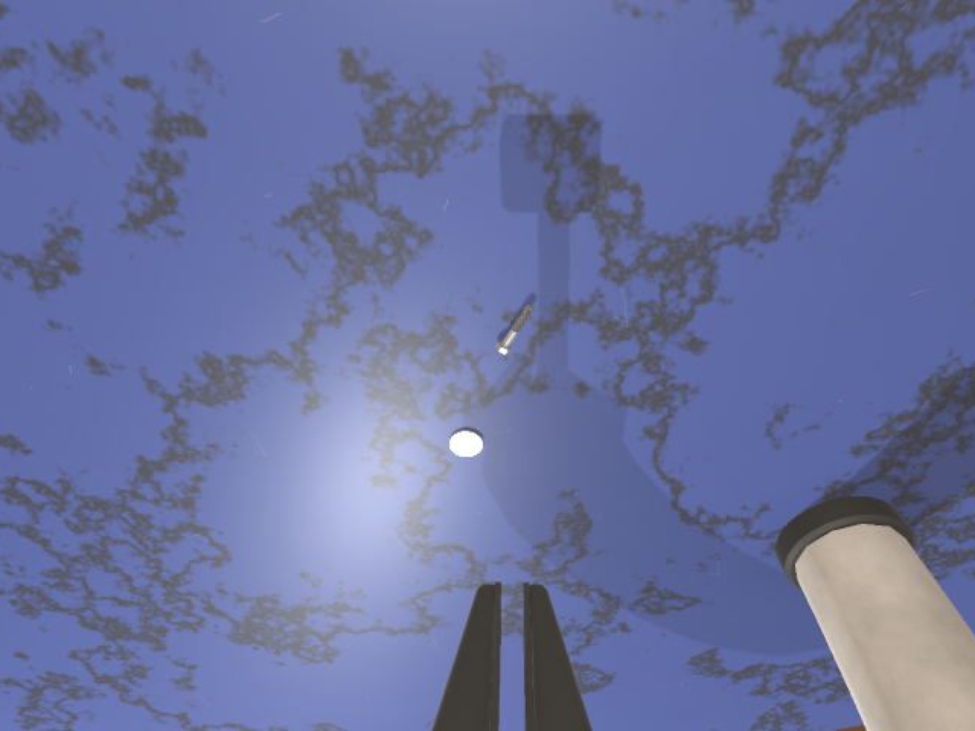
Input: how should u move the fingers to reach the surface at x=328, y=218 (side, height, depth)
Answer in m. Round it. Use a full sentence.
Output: The move that takes the tool tip to the surface at x=328, y=218, in its own frame, is 0.09 m to the left, 0.03 m up and 0.20 m forward.
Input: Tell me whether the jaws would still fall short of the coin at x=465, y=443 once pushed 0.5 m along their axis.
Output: No
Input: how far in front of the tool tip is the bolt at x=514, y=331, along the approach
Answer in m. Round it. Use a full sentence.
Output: The approach-axis offset between the TCP and the bolt at x=514, y=331 is 0.20 m.
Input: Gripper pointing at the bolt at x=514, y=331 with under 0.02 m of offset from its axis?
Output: No
